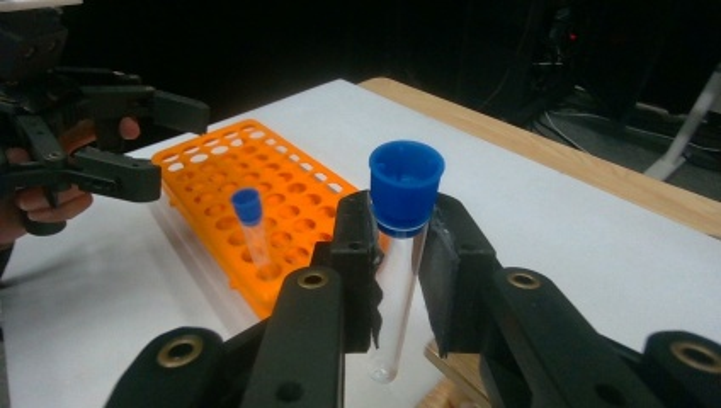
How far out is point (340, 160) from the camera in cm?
44.7

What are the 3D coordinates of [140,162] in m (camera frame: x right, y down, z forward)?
(-0.117, -0.023, 0.196)

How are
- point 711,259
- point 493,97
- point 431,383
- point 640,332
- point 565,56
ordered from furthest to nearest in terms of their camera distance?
point 565,56 → point 493,97 → point 711,259 → point 640,332 → point 431,383

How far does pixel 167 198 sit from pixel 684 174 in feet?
5.813

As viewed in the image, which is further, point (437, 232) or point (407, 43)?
point (407, 43)

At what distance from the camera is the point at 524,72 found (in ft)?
4.757

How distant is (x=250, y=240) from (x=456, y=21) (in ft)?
4.706

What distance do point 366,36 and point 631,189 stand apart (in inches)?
51.84

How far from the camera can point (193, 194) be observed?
326 millimetres

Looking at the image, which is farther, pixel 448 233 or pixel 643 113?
pixel 643 113

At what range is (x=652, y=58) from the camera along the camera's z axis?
1.305 metres

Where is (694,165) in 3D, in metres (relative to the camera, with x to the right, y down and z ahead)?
(1.322, -0.154, 1.442)

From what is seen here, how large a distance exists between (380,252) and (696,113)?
172.4 cm

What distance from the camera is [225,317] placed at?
0.932ft

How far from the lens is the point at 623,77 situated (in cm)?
148.0

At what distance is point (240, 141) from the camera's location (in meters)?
0.415

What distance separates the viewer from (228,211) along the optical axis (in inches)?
12.05

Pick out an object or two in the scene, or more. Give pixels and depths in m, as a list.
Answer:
- blue cap (407, 182): 0.071 m
- orange rack (281, 196): 0.322 m
